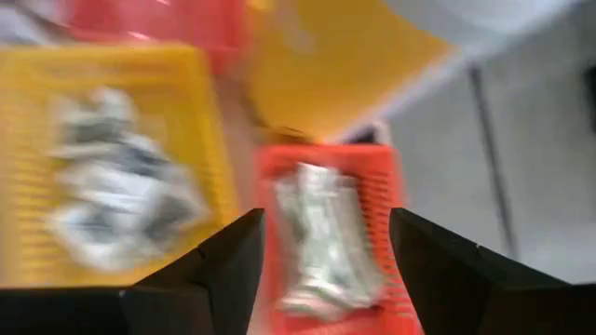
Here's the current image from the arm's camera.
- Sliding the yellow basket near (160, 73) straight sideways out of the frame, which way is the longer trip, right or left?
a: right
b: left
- a: right
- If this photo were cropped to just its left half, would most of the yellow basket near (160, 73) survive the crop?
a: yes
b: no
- a: yes
